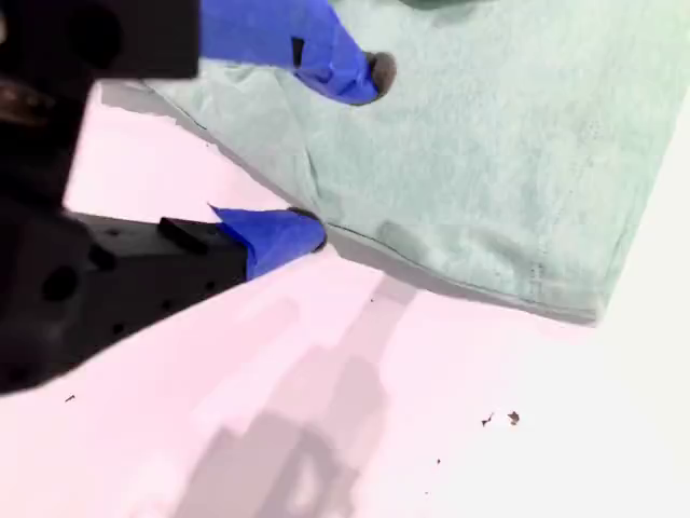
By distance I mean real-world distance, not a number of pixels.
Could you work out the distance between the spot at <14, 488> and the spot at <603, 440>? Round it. 22 centimetres.
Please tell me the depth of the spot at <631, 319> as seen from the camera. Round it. 12 centimetres.
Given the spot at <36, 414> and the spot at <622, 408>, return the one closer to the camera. The spot at <622, 408>.
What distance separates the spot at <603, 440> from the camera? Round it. 11 centimetres.
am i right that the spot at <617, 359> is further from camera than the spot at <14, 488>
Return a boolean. False
